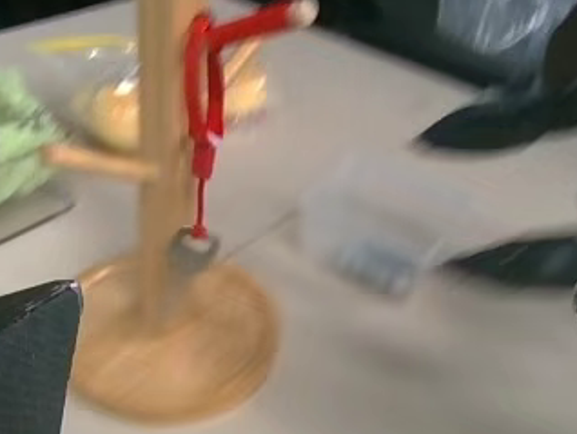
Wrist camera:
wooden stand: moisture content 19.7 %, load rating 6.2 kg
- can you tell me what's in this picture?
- a wooden stand with pegs sits on a pale table with a red strap hanging from one peg, with a clear plastic container, some bagged items and dark gripper parts around it.
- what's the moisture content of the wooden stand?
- 19.7 %
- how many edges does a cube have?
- 12 edges
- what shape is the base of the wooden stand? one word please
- round
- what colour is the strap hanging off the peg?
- the strap is red.
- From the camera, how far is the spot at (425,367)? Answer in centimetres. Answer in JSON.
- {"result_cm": 40.6}
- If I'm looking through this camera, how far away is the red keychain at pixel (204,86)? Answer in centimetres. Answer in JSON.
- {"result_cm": 31.2}
